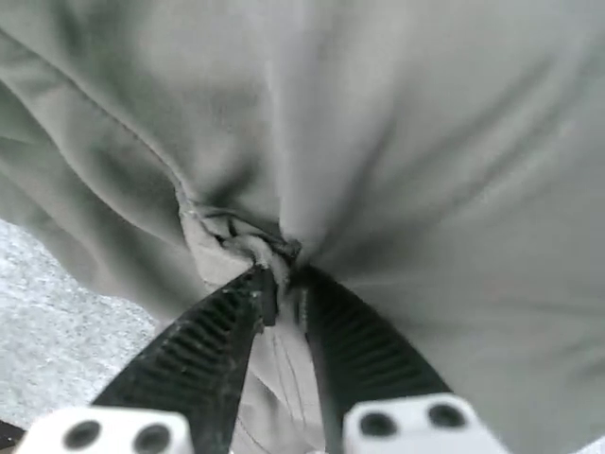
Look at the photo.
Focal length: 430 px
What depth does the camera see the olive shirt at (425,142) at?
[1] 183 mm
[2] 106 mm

[2]

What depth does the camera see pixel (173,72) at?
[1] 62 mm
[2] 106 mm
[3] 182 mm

[2]

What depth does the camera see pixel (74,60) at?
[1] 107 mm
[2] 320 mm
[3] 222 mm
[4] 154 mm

[1]

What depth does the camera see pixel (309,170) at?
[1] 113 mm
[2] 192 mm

[1]

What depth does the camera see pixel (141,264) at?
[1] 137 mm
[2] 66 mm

[1]

